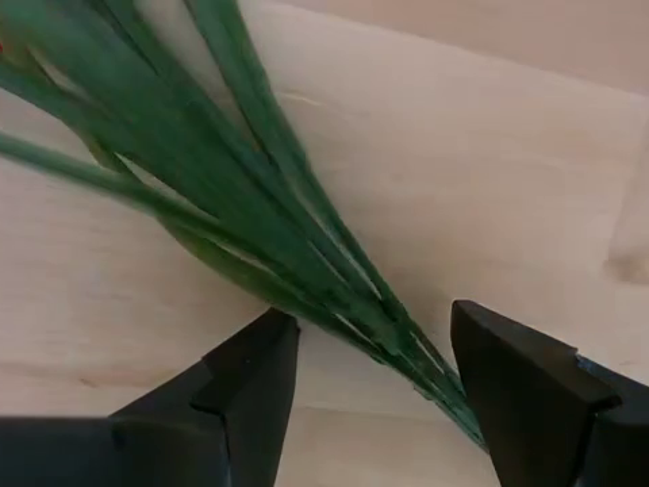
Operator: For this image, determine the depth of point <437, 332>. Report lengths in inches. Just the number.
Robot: 4.1
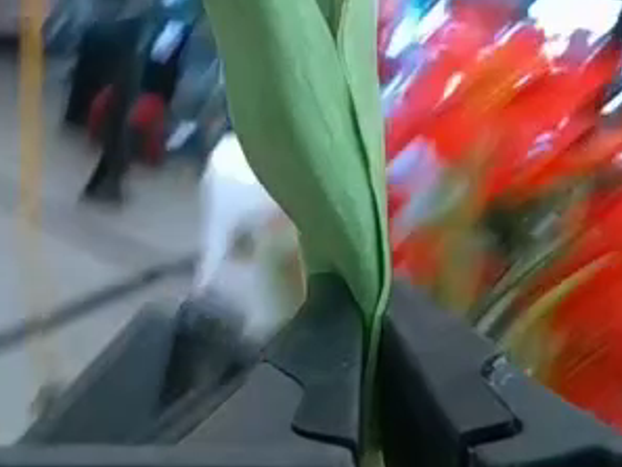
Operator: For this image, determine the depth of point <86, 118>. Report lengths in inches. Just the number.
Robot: 150.0
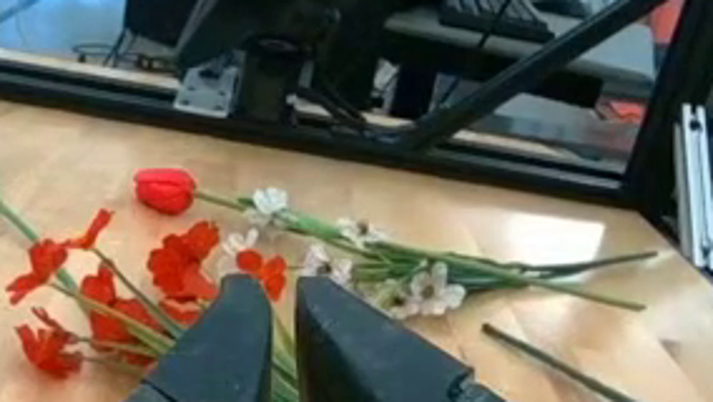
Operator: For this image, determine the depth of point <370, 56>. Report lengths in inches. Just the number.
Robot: 51.7
